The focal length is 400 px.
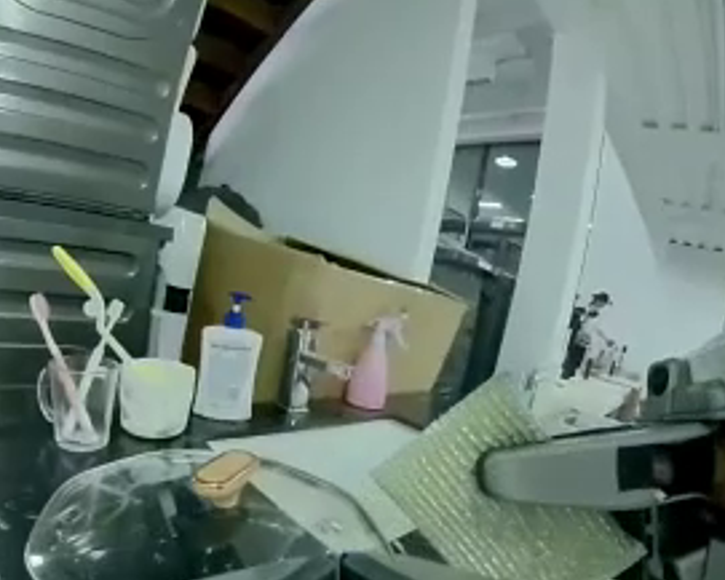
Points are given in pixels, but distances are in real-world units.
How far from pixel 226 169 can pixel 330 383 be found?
1910 millimetres

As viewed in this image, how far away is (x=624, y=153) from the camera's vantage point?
135.19 inches

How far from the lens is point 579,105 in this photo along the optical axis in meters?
1.882

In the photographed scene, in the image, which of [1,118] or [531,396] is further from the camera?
[531,396]

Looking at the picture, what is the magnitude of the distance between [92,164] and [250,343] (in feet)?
1.536

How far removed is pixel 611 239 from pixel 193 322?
17.982 feet

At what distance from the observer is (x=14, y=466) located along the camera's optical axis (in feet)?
0.995

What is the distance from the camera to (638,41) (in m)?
2.152

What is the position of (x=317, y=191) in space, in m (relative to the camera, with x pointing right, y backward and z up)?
(-0.189, -1.724, 0.426)

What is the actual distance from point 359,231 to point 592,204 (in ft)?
4.074

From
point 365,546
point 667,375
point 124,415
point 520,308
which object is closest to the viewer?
point 667,375

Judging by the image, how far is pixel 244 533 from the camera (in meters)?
0.309

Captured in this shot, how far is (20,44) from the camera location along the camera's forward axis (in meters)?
0.529

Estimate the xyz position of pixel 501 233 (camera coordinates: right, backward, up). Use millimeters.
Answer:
(1893, -5489, 793)

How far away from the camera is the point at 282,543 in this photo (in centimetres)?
30.8

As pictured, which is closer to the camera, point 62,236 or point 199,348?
point 62,236

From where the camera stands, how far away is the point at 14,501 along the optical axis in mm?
253

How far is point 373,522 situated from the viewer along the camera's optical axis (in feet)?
1.186

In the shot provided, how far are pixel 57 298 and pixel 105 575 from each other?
615mm

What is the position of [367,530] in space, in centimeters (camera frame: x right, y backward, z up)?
(0.9, -35.6, -23.8)

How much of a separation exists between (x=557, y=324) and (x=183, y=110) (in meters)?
2.288

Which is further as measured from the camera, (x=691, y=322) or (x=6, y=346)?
(x=691, y=322)

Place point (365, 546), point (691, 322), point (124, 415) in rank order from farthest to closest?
1. point (691, 322)
2. point (124, 415)
3. point (365, 546)
